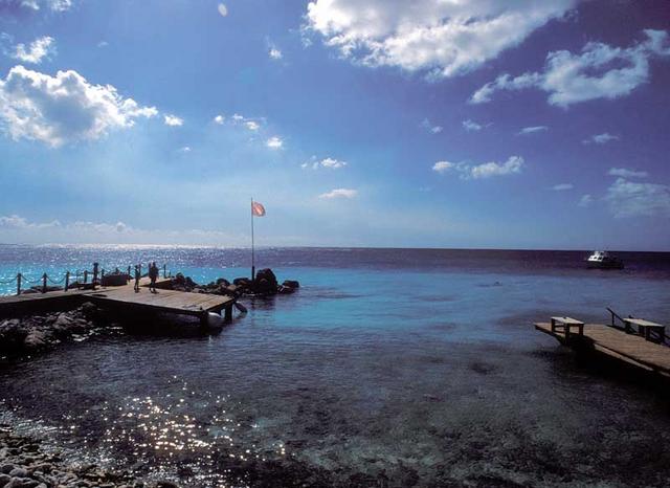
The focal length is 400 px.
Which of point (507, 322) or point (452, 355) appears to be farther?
point (507, 322)

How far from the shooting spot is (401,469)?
9.70 metres

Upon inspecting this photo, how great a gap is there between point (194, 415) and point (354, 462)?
5.61m

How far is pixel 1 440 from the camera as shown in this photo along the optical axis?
34.3 feet

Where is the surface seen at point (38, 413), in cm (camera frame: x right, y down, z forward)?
(-935, 532, 1255)

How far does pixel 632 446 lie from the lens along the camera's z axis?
1106 centimetres

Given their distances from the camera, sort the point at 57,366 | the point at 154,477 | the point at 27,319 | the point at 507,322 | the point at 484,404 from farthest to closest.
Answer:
1. the point at 507,322
2. the point at 27,319
3. the point at 57,366
4. the point at 484,404
5. the point at 154,477

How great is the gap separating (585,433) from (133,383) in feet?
51.4

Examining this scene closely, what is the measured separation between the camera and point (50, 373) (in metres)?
16.4

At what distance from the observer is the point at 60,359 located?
1828cm

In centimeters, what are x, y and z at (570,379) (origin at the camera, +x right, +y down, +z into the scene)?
(975, 562, 1653)

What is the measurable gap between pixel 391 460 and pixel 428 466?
36.6 inches

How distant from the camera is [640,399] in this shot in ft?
47.2

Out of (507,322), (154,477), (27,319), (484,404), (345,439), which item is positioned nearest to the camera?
(154,477)

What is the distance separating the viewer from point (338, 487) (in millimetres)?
8945

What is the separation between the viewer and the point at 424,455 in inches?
409

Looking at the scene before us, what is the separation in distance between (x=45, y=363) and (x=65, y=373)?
6.70ft

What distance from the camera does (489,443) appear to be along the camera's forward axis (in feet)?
36.2

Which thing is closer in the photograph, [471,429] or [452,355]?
[471,429]

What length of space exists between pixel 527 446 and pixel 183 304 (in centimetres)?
2159

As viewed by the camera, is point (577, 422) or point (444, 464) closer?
point (444, 464)

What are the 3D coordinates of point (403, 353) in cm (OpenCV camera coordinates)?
(354, 565, 2058)

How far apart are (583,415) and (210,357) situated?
15.6 metres
